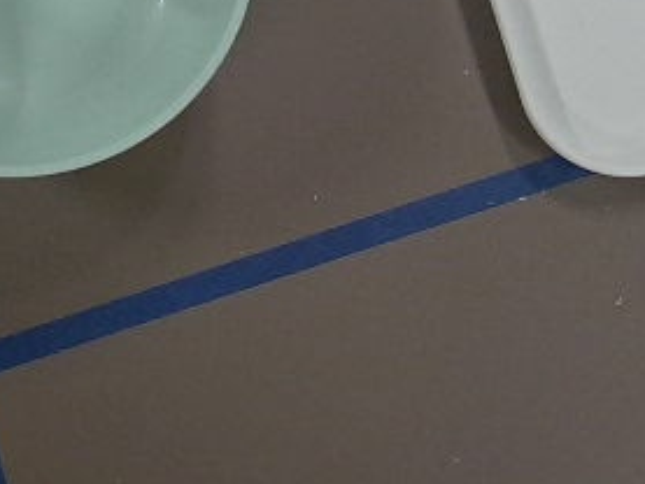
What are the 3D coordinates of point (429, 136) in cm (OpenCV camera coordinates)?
(3.5, -3.5, 35.7)

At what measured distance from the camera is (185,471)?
1.147ft

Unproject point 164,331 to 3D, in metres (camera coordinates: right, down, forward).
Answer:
(-0.051, 0.029, 0.350)

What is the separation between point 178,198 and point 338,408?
3.34 inches

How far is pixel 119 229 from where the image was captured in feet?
1.146

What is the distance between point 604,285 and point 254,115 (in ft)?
0.416

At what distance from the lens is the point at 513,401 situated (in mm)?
357

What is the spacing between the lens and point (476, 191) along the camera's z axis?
1.174 feet

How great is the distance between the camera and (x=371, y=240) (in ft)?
1.166

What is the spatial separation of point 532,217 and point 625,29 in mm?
71

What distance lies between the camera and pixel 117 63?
1.100 ft

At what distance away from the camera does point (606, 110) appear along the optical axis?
14.13 inches

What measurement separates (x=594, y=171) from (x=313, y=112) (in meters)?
0.092

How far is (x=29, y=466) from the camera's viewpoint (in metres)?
0.346

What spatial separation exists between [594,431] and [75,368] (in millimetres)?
168

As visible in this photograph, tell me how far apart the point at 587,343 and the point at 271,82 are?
0.438 ft

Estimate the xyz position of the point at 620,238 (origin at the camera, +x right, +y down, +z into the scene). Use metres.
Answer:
(0.098, -0.002, 0.361)

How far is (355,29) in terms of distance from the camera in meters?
0.355
